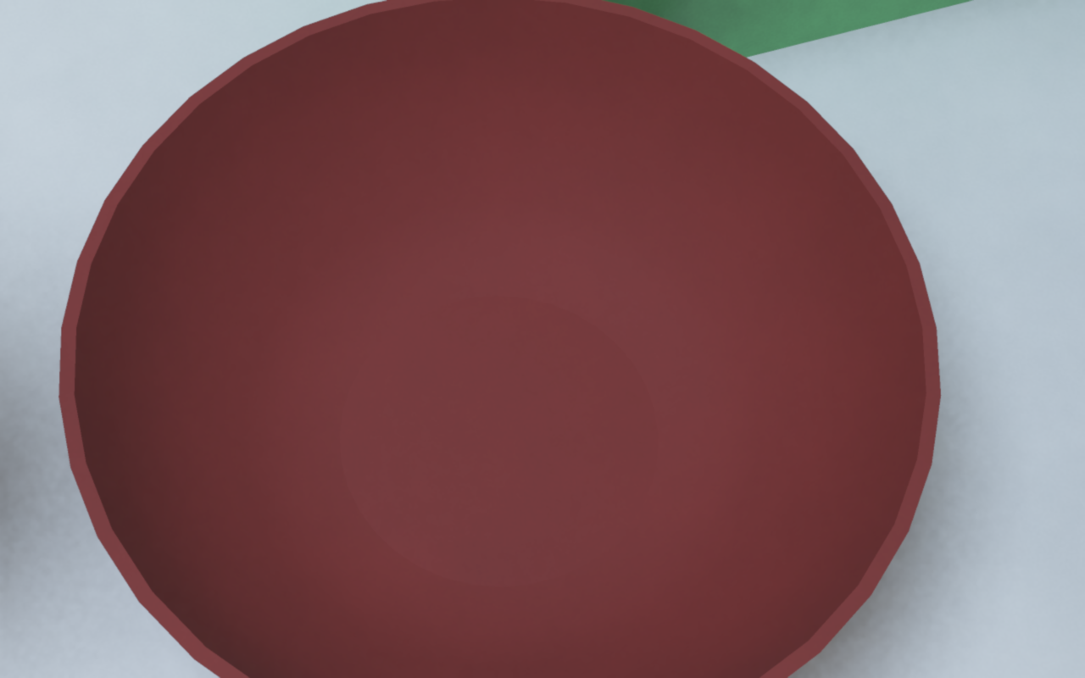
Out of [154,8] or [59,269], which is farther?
[154,8]

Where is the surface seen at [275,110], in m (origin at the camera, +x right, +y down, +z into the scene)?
(-0.061, -0.052, 0.353)

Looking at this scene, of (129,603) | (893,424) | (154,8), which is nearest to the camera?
(893,424)

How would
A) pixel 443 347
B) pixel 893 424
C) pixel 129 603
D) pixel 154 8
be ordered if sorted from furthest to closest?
1. pixel 154 8
2. pixel 443 347
3. pixel 129 603
4. pixel 893 424

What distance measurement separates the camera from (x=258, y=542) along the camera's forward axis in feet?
1.096

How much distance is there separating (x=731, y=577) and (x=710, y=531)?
16 mm

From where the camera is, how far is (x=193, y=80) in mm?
410

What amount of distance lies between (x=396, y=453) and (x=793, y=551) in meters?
0.094

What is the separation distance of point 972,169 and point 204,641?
0.775ft

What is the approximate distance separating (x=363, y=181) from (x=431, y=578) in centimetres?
9.6

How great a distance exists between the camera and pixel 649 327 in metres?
0.375

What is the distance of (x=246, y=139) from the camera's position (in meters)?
0.351

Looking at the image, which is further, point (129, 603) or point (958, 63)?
point (958, 63)

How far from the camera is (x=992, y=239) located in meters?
0.398

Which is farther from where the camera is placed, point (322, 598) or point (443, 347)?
point (443, 347)

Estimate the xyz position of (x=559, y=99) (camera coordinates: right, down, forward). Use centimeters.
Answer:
(0.4, -5.7, 37.1)

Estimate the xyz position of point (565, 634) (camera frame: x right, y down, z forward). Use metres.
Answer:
(0.005, 0.064, 0.336)

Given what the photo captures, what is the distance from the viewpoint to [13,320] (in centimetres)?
37.4

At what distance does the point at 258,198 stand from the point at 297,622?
0.326 ft

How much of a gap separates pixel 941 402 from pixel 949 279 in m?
0.035

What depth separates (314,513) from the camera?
0.349 m

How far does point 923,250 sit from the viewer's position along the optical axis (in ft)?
1.298

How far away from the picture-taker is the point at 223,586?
1.033ft
